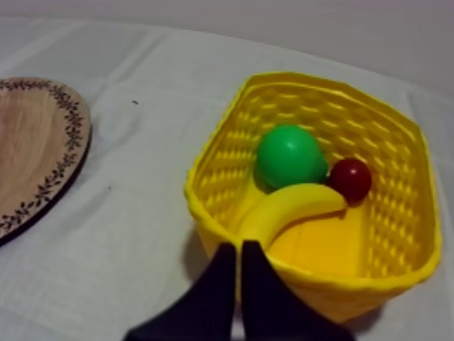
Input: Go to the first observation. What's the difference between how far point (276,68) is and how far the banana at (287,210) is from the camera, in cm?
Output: 25.0
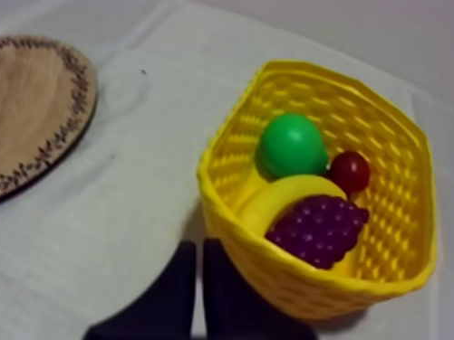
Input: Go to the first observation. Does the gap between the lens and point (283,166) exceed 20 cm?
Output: yes
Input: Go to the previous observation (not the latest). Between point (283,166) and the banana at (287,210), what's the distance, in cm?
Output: 4.4
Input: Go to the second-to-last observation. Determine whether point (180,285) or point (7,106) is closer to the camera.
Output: point (180,285)
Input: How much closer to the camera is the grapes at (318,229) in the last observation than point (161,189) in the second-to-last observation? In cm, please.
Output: 7.7
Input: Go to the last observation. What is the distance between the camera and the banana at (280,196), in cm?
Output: 31.7
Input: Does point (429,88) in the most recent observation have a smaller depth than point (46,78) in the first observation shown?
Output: no
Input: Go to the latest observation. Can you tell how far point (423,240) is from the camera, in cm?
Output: 24.0
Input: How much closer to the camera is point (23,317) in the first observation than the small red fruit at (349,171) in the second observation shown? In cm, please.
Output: 10.6
